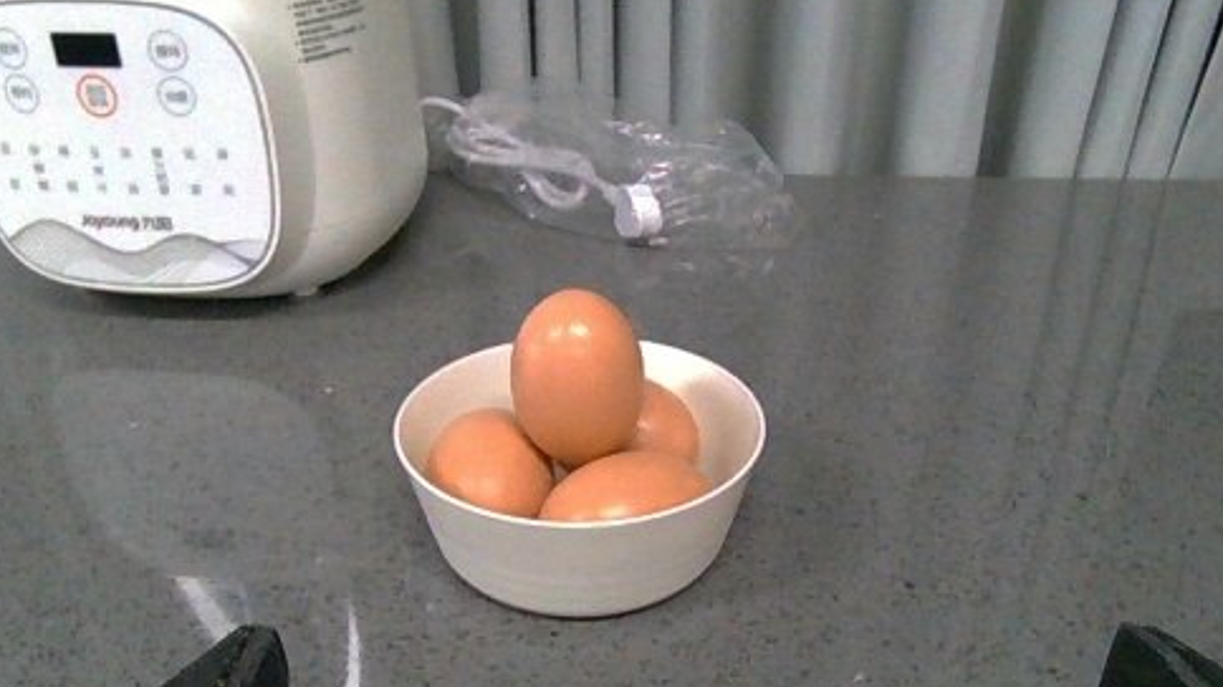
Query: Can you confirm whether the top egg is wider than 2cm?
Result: Yes
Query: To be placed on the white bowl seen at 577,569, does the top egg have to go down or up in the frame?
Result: down
